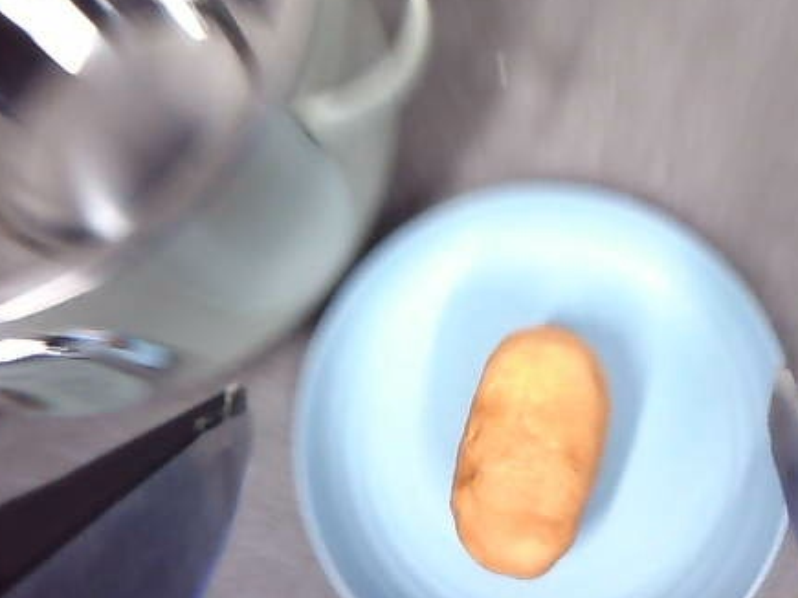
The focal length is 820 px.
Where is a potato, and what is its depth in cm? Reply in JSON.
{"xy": [531, 446], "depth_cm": 29.8}
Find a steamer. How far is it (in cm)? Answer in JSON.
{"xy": [281, 233], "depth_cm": 30.0}
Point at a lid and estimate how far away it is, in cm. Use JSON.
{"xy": [79, 70], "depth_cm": 40.3}
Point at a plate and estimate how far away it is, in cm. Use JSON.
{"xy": [701, 362], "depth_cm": 35.5}
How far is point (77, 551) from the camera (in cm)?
6.8
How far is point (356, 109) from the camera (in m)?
0.277
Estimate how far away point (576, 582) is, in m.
0.333
